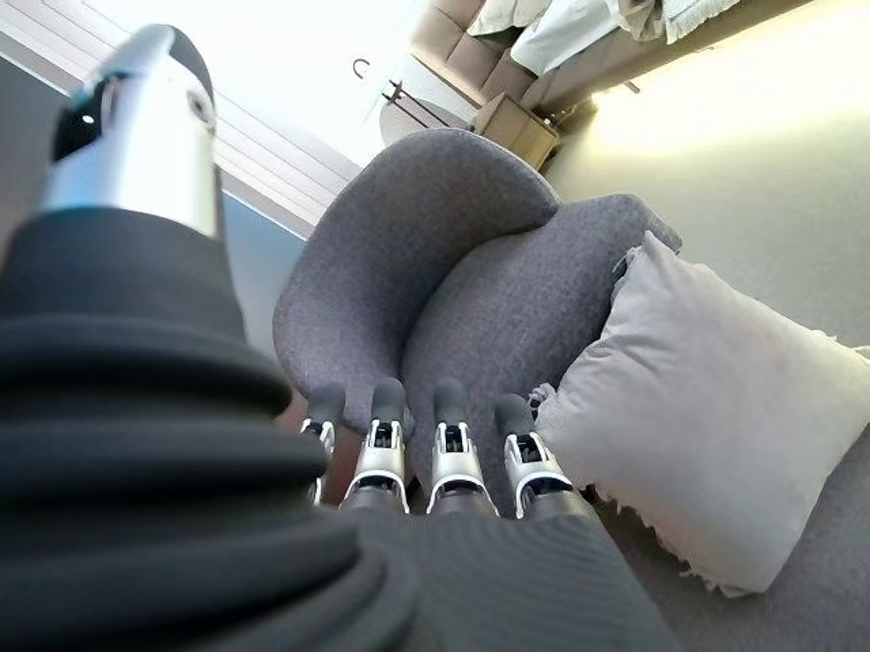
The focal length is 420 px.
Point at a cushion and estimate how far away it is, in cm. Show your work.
Pixel: (711, 413)
Opposite edges: (643, 518), (767, 307)
Size in the image = √((767 − 643)² + (518 − 307)²) = 245 px
True size ≈ 36.0 cm
Depth = focal length × true size ÷ size in the image = 420 × 36.0 ÷ 245 = 61.7 cm
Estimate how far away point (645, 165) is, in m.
1.416
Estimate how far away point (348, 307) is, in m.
1.224
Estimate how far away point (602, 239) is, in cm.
74.3
